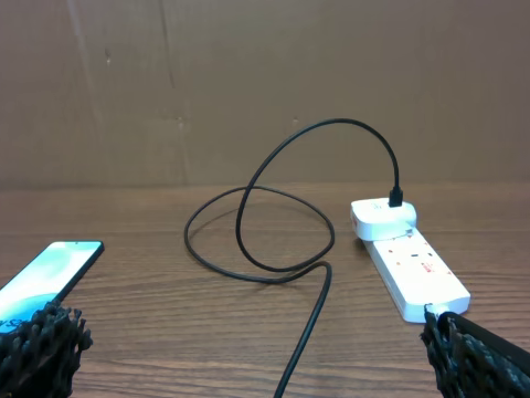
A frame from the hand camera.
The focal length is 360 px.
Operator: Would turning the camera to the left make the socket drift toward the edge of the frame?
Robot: Yes
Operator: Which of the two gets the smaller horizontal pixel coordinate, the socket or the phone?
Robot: The phone
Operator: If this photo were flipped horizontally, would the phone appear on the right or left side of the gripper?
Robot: Right
